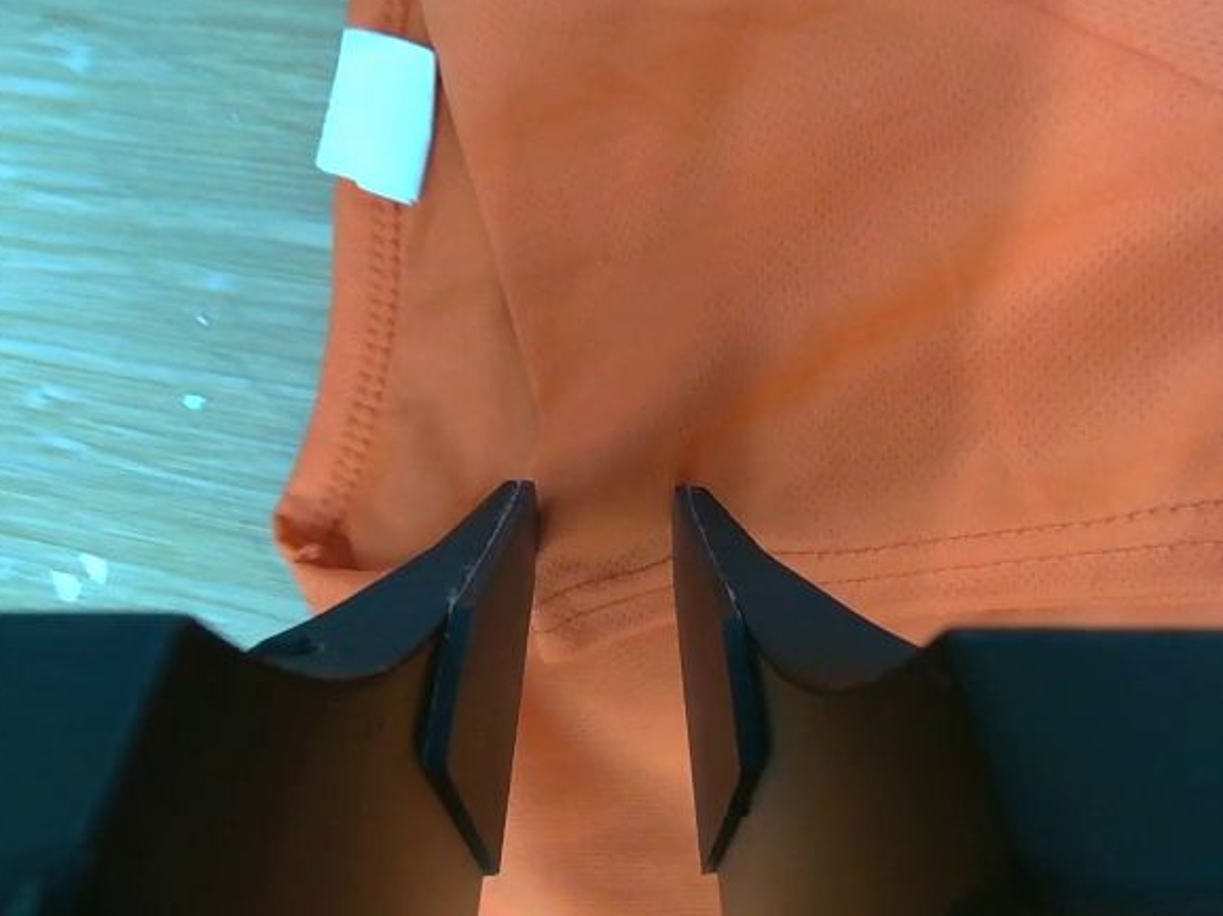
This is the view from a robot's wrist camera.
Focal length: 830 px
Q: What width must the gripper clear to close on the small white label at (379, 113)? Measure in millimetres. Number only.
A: 18
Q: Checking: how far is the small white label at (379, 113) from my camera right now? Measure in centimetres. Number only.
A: 14.5
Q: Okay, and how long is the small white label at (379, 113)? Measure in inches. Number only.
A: 1.0
